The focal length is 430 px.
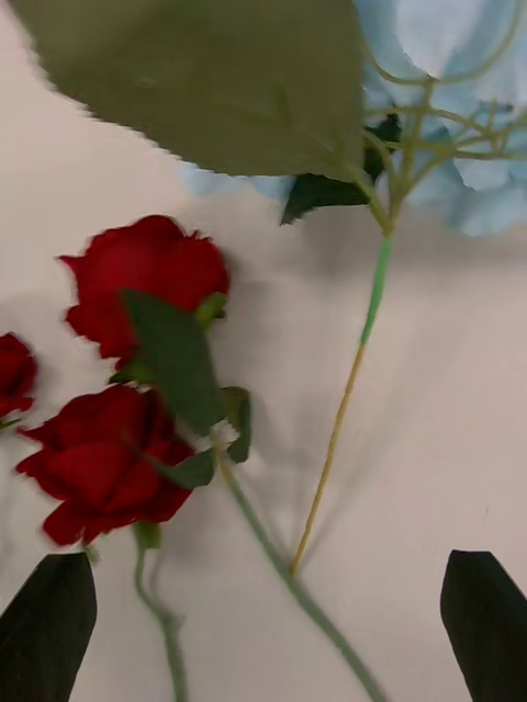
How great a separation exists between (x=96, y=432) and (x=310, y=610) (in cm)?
14.6

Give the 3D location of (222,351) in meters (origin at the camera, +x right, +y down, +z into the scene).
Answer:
(-0.021, -0.001, 0.250)

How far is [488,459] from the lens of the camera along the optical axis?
194 mm

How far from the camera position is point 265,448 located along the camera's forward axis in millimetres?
238

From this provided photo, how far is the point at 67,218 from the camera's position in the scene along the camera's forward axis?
0.301 m

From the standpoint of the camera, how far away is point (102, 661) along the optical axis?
28.1cm

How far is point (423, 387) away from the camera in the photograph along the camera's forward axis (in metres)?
0.206

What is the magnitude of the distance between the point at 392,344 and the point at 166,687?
0.247 meters

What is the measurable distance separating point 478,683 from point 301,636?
16.7cm

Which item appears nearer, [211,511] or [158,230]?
[158,230]

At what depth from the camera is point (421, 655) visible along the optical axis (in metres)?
0.204

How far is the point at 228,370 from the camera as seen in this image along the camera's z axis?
0.248 meters

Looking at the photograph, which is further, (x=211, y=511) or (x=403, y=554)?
(x=211, y=511)

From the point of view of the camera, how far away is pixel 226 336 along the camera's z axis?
0.817 ft

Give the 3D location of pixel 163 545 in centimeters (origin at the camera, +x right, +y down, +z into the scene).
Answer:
(-5.8, 11.9, 26.4)

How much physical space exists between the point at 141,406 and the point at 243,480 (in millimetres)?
71

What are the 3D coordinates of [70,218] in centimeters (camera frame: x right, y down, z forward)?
(-13.1, -9.4, 30.0)

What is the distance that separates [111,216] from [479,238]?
221 mm

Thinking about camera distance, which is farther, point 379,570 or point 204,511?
point 204,511

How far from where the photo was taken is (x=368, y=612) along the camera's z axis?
0.702 ft

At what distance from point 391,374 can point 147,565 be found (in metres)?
0.191
